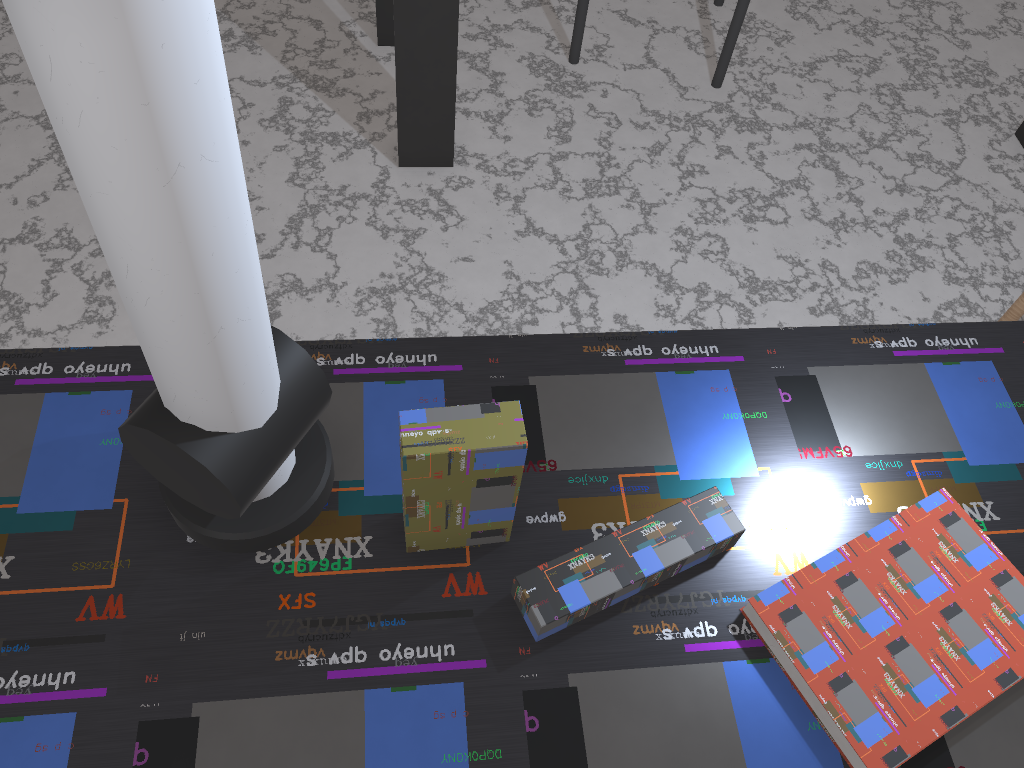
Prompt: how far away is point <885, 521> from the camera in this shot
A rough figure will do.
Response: 77cm

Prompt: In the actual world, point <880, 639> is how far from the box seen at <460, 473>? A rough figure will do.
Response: 37cm

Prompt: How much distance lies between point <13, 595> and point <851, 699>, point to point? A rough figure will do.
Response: 67cm

